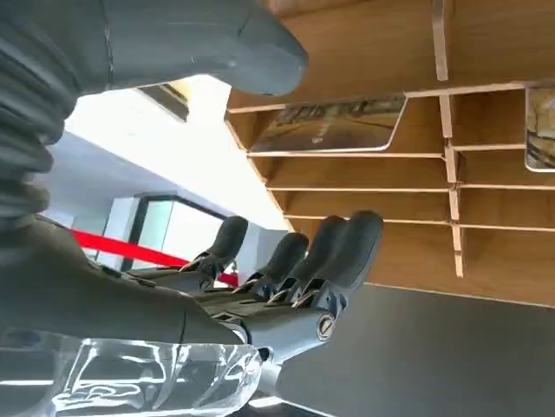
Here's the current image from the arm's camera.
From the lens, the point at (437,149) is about 15.6cm away.
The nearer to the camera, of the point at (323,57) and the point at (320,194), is the point at (323,57).
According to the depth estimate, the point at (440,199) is 19.1cm from the camera.
